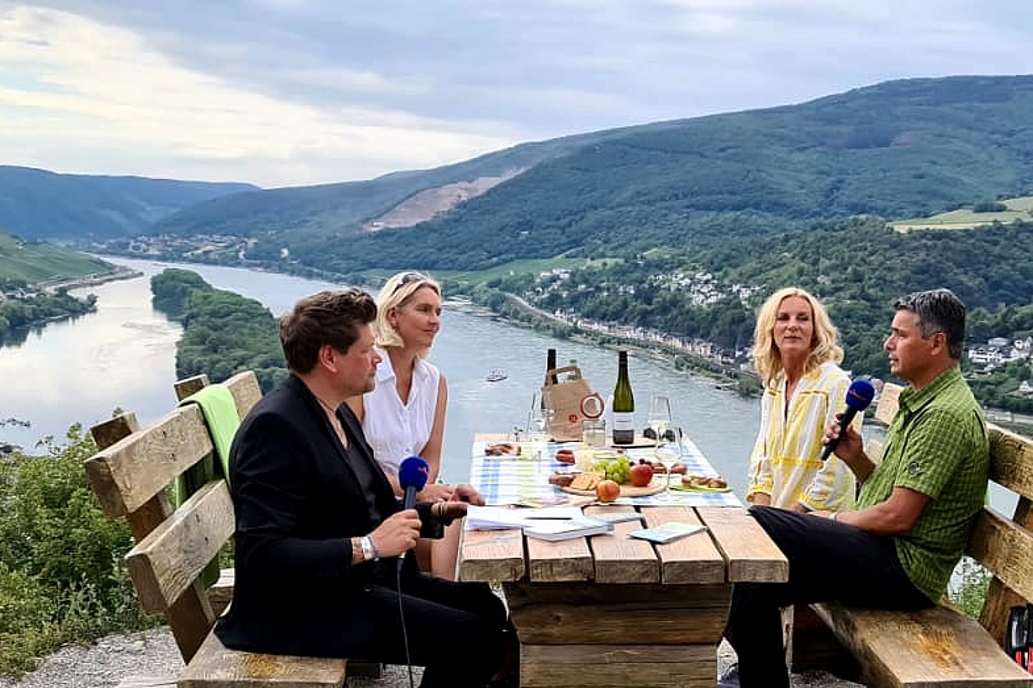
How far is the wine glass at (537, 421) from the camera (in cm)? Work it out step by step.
Edge pixels: (539, 388), (536, 453)
Physical span ≈ 29.3 cm
Span in pixels = √((539 − 536)² + (453 − 388)²) = 65 px
Focal length ≈ 1200 px
Distance from the camera = focal length × physical span / span in pixels = 1200 × 29.3 / 65 = 540.9 cm
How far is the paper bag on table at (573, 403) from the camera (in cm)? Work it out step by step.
Edge pixels: (572, 364), (572, 441)
Physical span ≈ 34.2 cm
Span in pixels = 441 − 364 = 77 px
Distance from the camera = focal length × physical span / span in pixels = 1200 × 34.2 / 77 = 533.0 cm
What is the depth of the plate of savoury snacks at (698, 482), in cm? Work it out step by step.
Edge pixels: (674, 485), (730, 490)
Physical span ≈ 20.1 cm
Span in pixels = √((730 − 674)² + (490 − 485)²) = 56 px
Distance from the camera = focal length × physical span / span in pixels = 1200 × 20.1 / 56 = 430.7 cm
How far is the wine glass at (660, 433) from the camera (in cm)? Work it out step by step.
Edge pixels: (651, 397), (678, 463)
Physical span ≈ 31.2 cm
Span in pixels = √((678 − 651)² + (463 − 397)²) = 71 px
Distance from the camera = focal length × physical span / span in pixels = 1200 × 31.2 / 71 = 527.3 cm
